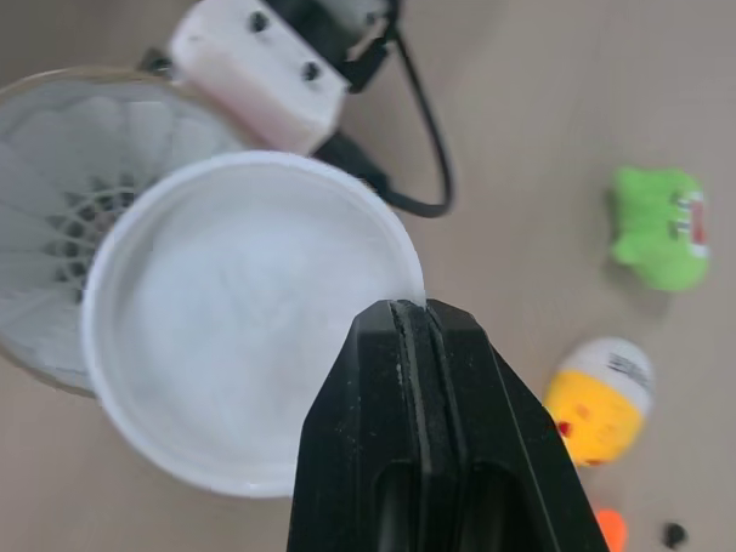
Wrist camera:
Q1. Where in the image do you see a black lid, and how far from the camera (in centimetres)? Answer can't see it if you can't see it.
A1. can't see it

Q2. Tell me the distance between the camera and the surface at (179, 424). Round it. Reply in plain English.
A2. That's 10 cm.

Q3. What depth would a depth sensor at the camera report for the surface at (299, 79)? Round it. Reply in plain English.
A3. About 14 cm.

